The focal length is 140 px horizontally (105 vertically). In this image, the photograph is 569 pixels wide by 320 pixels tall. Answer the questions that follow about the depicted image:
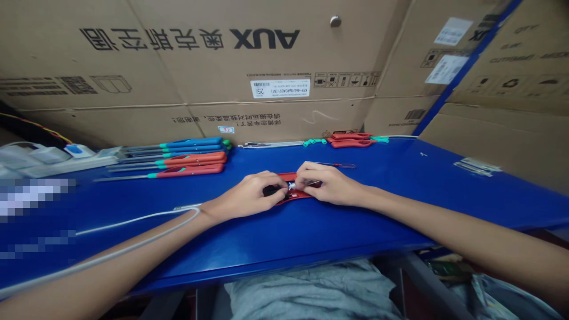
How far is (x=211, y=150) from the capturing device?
383mm

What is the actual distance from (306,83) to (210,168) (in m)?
0.357

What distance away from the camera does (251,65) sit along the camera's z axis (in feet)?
1.004

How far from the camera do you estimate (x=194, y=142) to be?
366mm

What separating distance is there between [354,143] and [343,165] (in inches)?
6.01

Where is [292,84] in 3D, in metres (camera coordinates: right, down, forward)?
(0.007, -0.244, 0.347)

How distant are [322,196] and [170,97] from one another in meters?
0.445

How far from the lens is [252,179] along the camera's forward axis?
0.724 feet

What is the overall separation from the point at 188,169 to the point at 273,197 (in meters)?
0.248

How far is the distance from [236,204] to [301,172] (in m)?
0.113

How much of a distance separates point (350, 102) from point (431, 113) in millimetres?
304

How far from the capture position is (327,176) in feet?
0.692

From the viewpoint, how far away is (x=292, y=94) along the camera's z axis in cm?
36.5

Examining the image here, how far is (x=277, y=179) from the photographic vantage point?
24.4 centimetres

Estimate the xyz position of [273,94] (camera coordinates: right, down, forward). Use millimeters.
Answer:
(-39, -217, 359)

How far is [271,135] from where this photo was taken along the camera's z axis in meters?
0.464

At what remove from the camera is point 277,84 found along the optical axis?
1.121ft

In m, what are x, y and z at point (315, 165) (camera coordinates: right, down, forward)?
(0.045, 0.014, 0.244)
